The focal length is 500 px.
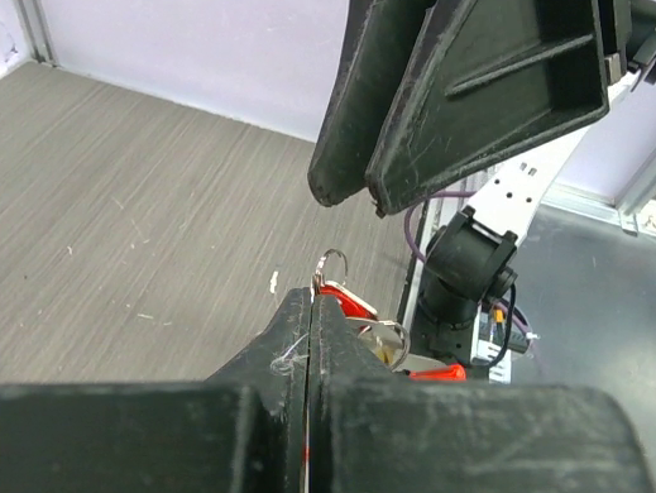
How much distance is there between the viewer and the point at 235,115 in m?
0.83

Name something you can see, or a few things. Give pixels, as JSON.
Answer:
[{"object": "red tag", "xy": [350, 300]}]

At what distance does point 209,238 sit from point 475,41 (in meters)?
0.52

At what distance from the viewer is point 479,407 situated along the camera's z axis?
0.03 metres

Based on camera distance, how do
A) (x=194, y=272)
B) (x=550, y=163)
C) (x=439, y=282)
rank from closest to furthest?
1. (x=550, y=163)
2. (x=439, y=282)
3. (x=194, y=272)

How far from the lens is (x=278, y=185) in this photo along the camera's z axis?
0.70 metres

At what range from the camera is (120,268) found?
0.57 m

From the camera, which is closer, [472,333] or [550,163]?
[550,163]

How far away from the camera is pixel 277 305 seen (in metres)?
0.57

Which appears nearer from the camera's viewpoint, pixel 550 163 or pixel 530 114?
pixel 530 114

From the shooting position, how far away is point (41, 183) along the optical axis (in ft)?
2.10

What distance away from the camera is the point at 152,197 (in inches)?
25.64

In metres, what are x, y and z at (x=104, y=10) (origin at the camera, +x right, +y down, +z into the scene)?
(-0.356, -0.375, 0.771)

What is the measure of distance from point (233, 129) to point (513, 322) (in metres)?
0.49

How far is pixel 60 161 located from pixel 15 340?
28.4 centimetres

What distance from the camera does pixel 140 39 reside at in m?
0.79

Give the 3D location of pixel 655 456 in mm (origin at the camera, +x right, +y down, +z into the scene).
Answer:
(335, 215, 510)

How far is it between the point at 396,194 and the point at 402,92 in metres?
0.03
